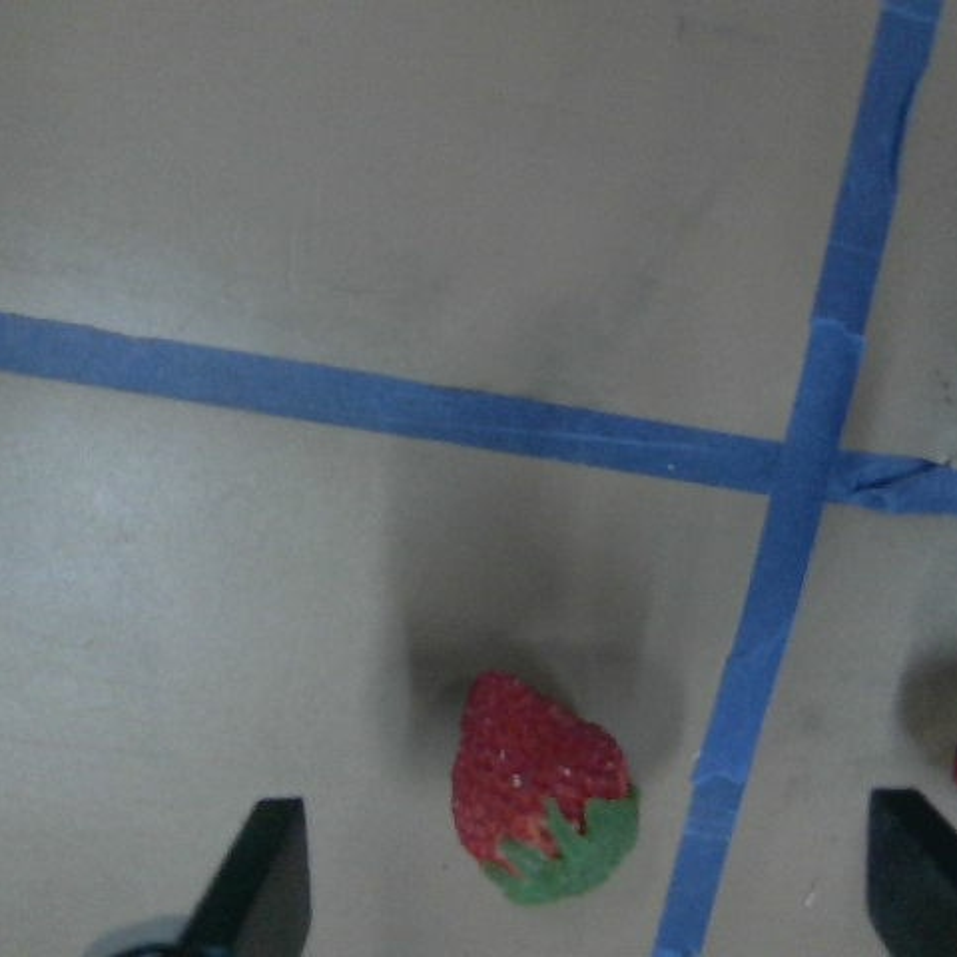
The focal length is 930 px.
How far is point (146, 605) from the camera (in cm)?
16.6
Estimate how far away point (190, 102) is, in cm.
14.8
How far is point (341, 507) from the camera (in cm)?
16.4
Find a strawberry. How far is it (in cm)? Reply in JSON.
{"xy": [541, 796], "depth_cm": 14.9}
